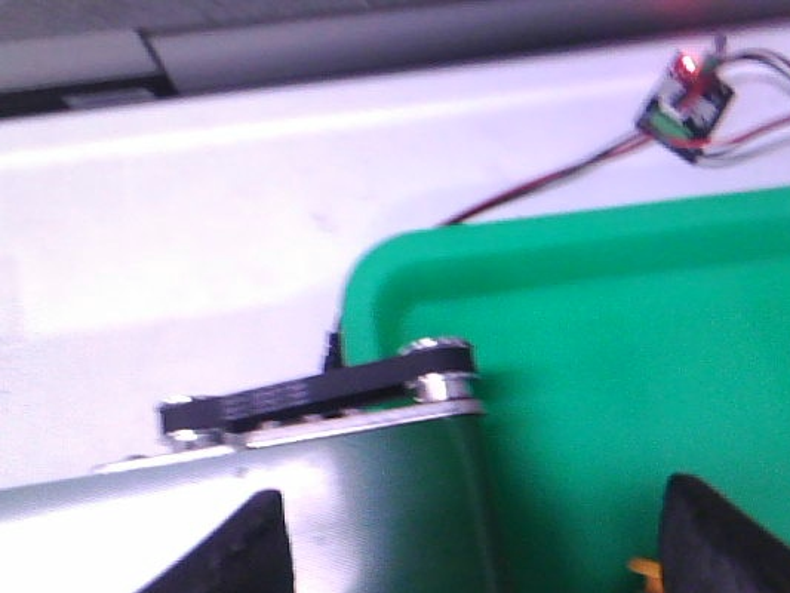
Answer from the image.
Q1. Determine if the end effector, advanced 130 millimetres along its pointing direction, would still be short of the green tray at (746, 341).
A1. yes

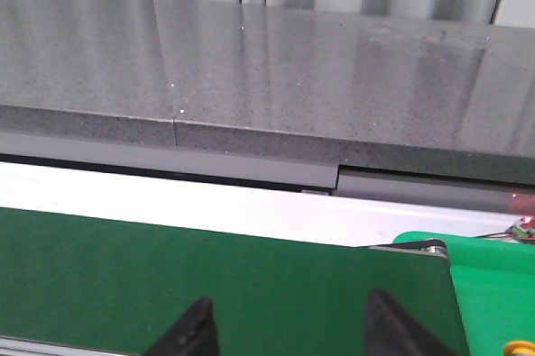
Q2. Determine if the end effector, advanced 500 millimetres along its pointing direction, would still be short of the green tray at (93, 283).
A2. no

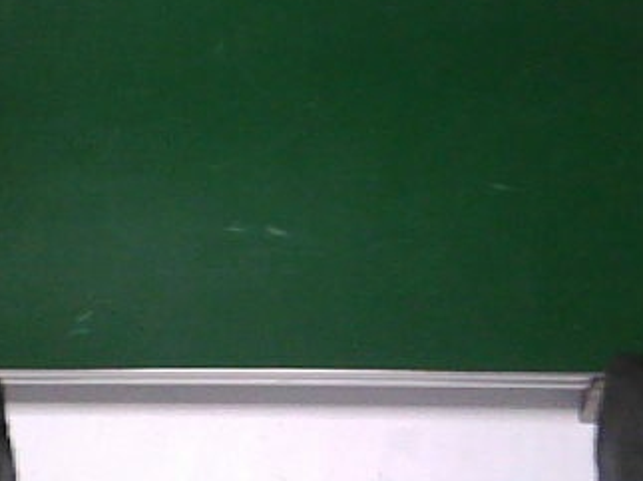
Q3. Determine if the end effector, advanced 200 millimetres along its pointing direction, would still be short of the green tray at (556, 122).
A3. no

